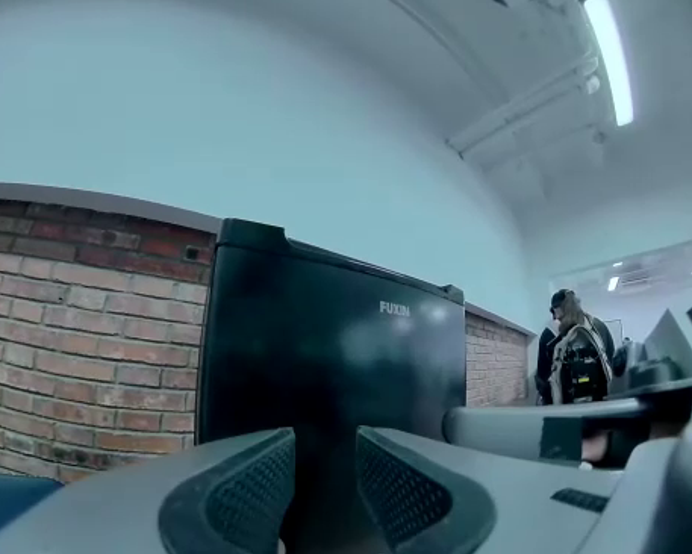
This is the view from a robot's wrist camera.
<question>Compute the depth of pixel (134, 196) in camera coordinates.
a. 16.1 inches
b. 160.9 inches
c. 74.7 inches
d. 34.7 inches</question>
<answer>a. 16.1 inches</answer>
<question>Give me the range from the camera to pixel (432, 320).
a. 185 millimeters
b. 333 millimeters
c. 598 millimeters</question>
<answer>b. 333 millimeters</answer>
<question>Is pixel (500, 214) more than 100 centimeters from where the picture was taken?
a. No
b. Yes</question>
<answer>b. Yes</answer>
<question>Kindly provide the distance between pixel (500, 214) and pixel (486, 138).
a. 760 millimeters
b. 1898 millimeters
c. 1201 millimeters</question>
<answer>a. 760 millimeters</answer>
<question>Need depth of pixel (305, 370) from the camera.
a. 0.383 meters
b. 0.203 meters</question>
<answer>b. 0.203 meters</answer>
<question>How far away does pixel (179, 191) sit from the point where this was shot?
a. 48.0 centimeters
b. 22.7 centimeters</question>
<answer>a. 48.0 centimeters</answer>
